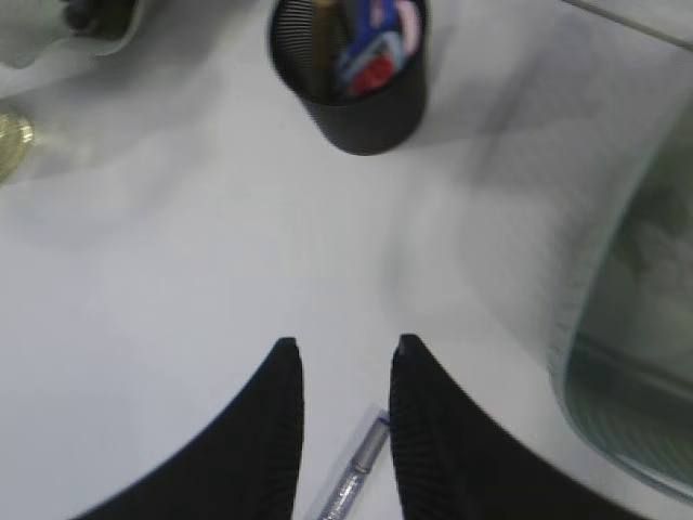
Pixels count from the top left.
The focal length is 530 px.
(1) I'm teleoperating. How do I nudge the gripper in its own frame to get to the glue pen?
Solution: Right 1.2 cm; down 19.8 cm; forward 14.2 cm.
